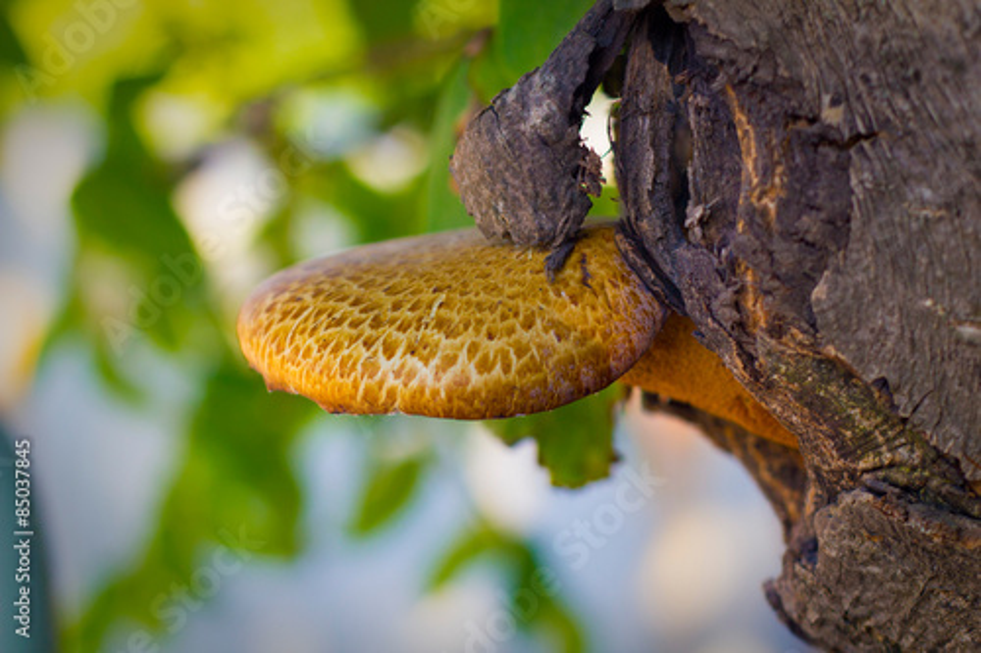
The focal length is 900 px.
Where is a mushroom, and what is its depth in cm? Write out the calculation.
Position in the image: (477, 334)
Edges: (242, 314), (795, 440)
Apparent span = √((795 − 242)² + (440 − 314)²) = 567 px
Physical span ≈ 11.6 cm
Distance = focal length × physical span ÷ apparent span = 900 × 11.6 ÷ 567 = 18.4 cm
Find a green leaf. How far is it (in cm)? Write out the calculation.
Position in the image: (440, 153)
Edges: (438, 230), (460, 61)
Apparent span = √((460 − 438)² + (230 − 61)²) = 170 px
Physical span ≈ 5.6 cm
Distance = focal length × physical span ÷ apparent span = 900 × 5.6 ÷ 170 = 29.6 cm
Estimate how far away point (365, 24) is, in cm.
36.7
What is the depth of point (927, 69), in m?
0.152
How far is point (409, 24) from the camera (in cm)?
37.0
